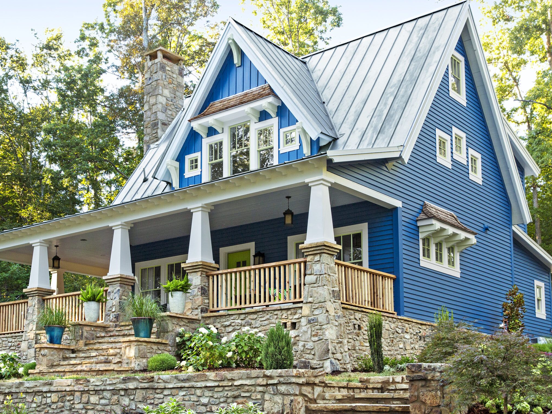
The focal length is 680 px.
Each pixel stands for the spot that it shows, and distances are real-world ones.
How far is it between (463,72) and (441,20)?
154 cm

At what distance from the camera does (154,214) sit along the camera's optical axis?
14.5 metres

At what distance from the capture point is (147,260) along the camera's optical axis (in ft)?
62.1

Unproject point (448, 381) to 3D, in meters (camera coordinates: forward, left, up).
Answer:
(7.78, -1.96, -1.99)

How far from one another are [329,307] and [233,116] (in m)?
5.93

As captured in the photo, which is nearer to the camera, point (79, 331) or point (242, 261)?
point (79, 331)

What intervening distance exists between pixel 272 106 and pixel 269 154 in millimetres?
1058

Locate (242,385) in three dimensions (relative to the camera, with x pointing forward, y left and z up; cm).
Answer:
(915, 45, -241)

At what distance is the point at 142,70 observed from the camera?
33325 millimetres

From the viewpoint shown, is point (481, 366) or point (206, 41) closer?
point (481, 366)

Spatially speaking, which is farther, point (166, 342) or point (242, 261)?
point (242, 261)

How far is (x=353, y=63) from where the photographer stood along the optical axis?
1718 centimetres

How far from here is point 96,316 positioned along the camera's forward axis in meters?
14.8

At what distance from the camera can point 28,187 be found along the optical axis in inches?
1184

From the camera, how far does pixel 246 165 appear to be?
51.3 ft

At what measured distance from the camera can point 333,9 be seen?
3297cm

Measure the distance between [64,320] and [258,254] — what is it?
4.64 metres

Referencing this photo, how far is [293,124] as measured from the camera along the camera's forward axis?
1488 centimetres

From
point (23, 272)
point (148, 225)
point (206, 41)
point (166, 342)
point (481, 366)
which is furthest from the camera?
point (206, 41)

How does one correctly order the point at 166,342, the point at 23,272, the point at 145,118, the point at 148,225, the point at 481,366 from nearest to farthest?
the point at 481,366, the point at 166,342, the point at 148,225, the point at 145,118, the point at 23,272

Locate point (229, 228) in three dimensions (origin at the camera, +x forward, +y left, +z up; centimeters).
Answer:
(1706, 115, -54)

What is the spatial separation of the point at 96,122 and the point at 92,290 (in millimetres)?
16821

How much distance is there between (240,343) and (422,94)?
6.89 meters
